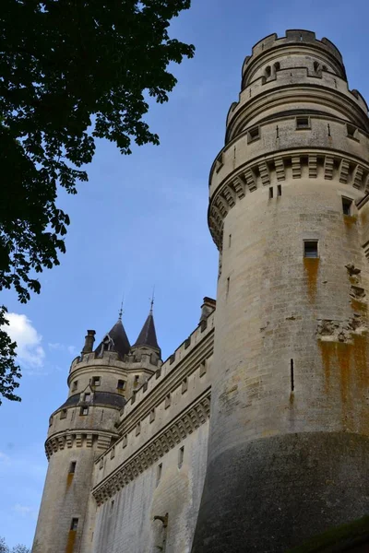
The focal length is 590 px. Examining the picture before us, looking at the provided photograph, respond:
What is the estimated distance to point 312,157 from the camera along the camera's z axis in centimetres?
1697

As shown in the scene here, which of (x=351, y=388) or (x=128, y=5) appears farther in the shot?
(x=351, y=388)

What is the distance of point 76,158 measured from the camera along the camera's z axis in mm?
10547

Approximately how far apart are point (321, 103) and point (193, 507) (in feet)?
45.5

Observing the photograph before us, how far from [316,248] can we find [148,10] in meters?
8.23

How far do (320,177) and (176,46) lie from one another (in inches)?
325

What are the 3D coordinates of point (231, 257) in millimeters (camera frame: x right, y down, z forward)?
(1394, -566, 17609)

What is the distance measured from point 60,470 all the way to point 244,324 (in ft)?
66.4

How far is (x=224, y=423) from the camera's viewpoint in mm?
14523

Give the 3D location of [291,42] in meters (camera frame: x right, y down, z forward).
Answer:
(4.13, -8.99, 22.61)

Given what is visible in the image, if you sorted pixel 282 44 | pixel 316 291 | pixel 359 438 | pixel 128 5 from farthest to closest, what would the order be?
1. pixel 282 44
2. pixel 316 291
3. pixel 359 438
4. pixel 128 5

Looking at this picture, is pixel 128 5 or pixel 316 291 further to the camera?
pixel 316 291

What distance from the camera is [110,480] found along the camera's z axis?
28344 millimetres

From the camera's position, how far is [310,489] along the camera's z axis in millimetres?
11875

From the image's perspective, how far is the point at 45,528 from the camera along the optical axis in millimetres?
30203

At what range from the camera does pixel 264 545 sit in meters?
11.6

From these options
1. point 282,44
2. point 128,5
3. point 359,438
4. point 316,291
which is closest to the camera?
point 128,5

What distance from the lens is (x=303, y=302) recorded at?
14703 millimetres

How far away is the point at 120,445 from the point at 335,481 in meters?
18.1

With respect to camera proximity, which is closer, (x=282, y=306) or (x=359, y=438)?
(x=359, y=438)

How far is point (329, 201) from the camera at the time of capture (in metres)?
16.5

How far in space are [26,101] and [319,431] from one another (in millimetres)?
8857

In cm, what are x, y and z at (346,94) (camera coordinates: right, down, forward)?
(566, -637, 2056)
